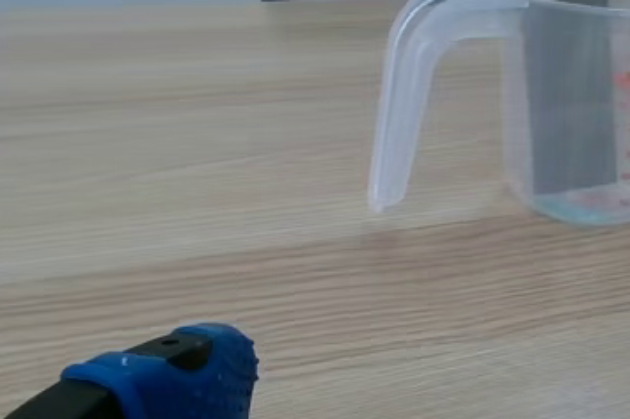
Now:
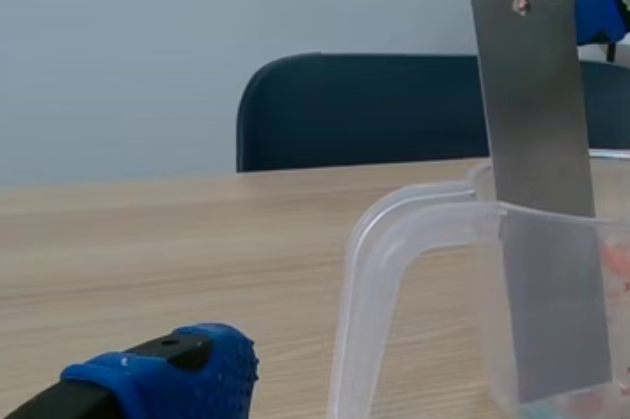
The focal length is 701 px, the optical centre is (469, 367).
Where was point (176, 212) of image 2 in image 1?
[210, 34]
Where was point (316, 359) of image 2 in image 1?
[354, 159]
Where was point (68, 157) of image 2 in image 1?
out of view
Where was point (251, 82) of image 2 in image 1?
out of view
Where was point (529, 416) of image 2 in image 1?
[543, 205]
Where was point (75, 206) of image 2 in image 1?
[112, 26]
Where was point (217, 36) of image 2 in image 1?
out of view
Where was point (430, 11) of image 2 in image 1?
out of view
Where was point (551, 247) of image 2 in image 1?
[567, 35]
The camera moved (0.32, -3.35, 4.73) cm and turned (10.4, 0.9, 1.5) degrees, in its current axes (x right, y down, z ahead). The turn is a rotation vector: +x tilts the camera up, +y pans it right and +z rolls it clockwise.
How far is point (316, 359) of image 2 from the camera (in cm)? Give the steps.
In image 1: (354, 159)
Lens distortion: small
Without the rotation = (354, 159) rotated by (-10.4, -0.9, -1.5) degrees = (343, 294)
Parallax in y = 294 - 359 = -65 px
Pixels from centre = 294 - 367 = -73 px
Depth = (focal length * move down - pixels from centre * move ahead) / parallax = (701 * (-3.35) - (-73) * 4.73) / (-65) = (-2348.35 - (-345.29)) / (-65) = -2003.06 / (-65) = 30.8 cm
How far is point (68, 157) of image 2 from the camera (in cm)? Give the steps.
In image 1: out of view, so can't triangulate
Depth ~ 134.7 cm
